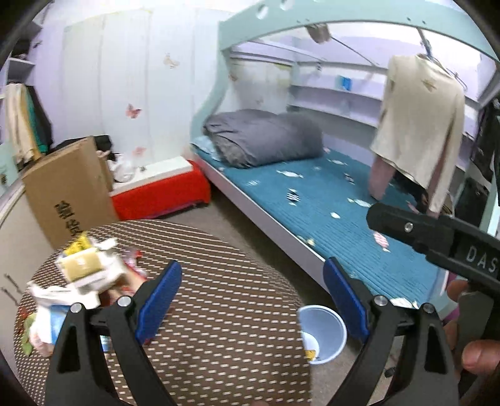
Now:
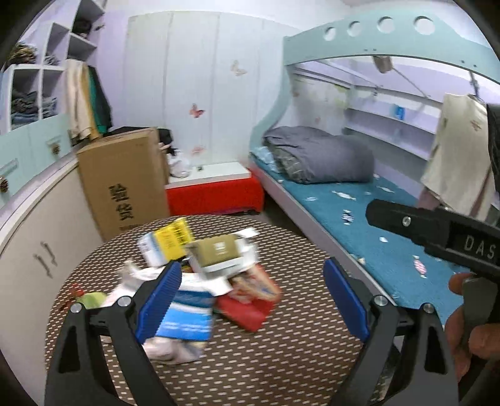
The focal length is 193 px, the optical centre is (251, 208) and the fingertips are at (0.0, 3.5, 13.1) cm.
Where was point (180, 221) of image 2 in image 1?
[81, 236]
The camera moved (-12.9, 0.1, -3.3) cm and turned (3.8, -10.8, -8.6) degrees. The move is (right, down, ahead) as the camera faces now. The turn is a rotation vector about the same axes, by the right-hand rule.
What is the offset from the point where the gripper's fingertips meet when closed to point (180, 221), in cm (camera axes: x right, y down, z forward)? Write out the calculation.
In image 1: (81, 236)
Lens distortion: too large to triangulate
Depth by eye ≈ 31.6 cm
Right of the camera ≈ -12.4 cm
Down from the camera ≈ 2.3 cm
Offset = (right, down, depth) - fingertips = (-12.4, 2.3, 31.6) - (0.0, 3.5, 13.1) = (-12.4, -1.2, 18.5) cm
Between the fingers? no
